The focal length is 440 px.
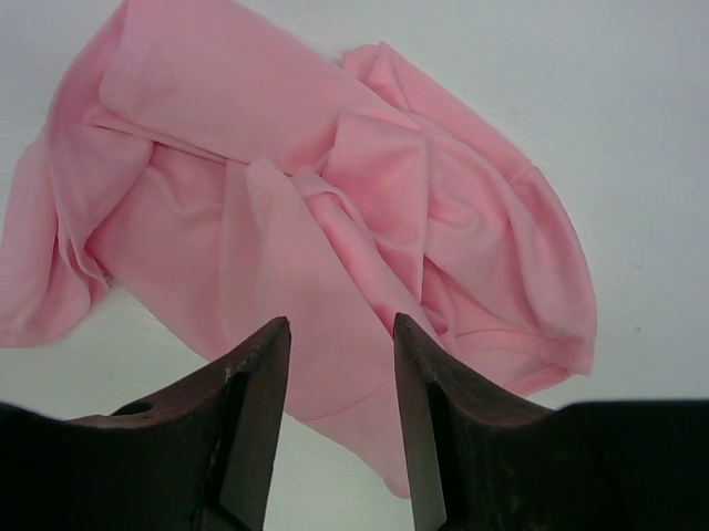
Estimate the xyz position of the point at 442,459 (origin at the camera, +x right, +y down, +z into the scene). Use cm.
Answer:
(1.2, 2.8, 6.3)

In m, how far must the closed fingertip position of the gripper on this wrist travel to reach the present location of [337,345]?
0.068

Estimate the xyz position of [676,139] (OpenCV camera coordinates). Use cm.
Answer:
(21.8, -8.8, 29.5)

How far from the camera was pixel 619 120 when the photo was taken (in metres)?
0.295

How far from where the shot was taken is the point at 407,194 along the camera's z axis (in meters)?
0.258

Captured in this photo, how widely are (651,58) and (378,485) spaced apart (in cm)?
35.3

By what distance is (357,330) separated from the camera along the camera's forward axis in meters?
0.212

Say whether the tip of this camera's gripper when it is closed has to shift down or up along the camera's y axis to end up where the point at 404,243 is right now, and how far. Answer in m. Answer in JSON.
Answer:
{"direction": "up", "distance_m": 0.034}

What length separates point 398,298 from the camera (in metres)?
0.221

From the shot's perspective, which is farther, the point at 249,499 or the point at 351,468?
the point at 351,468

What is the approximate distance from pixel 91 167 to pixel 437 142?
0.693 ft

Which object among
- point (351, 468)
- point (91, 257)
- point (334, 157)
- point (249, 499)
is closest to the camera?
point (249, 499)

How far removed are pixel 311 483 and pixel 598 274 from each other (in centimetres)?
25.4

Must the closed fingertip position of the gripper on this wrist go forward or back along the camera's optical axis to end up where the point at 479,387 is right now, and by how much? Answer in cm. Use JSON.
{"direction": "back", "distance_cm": 6.4}

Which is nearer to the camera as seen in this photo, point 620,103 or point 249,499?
point 249,499

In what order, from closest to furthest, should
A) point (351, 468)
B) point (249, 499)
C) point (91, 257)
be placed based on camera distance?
point (249, 499) < point (91, 257) < point (351, 468)

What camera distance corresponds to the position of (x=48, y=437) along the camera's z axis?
0.122 ft

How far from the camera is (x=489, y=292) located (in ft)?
0.955

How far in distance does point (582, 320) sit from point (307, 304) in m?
0.175

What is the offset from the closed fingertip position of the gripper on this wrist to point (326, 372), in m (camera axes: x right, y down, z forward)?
(-0.010, 0.032, 0.068)

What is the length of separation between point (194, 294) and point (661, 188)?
0.330m

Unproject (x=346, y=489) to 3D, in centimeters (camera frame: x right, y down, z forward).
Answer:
(-0.8, 16.2, 31.9)

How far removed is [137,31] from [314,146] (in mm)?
130

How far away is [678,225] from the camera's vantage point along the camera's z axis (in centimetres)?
30.0

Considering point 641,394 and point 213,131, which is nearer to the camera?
point 213,131

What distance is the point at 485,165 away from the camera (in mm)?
274

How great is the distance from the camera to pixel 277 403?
0.119 m
